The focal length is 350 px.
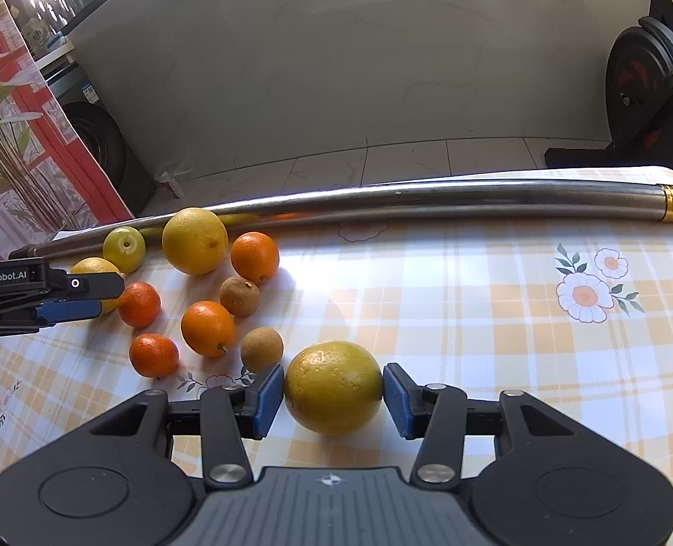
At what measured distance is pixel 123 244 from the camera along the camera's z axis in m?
0.304

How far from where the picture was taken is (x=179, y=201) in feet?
4.791

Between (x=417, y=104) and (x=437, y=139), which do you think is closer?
(x=417, y=104)

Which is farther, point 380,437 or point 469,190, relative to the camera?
point 469,190

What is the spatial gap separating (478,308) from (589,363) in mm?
76

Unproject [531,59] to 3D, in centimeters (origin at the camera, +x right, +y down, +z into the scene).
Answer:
(64.1, -70.6, 87.9)

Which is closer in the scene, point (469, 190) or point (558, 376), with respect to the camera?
point (558, 376)

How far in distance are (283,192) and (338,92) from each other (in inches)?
16.48

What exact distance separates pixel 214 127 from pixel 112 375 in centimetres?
132.7

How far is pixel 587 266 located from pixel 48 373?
0.480 metres

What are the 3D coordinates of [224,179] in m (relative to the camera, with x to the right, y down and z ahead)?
(-0.489, -0.413, 1.461)

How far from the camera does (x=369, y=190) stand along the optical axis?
26.1 centimetres

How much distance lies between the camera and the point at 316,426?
0.413 ft

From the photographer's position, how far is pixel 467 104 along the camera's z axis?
107.6 centimetres

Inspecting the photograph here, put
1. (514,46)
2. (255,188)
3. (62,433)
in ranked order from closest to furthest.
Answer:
(62,433), (514,46), (255,188)

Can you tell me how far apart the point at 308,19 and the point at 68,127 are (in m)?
0.806

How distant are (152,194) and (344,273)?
5.420 feet

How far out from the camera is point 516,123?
1.079 meters

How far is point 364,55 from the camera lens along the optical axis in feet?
3.333

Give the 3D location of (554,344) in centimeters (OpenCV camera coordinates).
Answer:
(12.1, 3.9, 16.7)

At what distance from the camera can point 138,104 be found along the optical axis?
4.123ft

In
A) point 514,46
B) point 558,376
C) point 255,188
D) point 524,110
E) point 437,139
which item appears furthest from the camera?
point 255,188

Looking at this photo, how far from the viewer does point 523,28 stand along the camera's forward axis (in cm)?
80.2
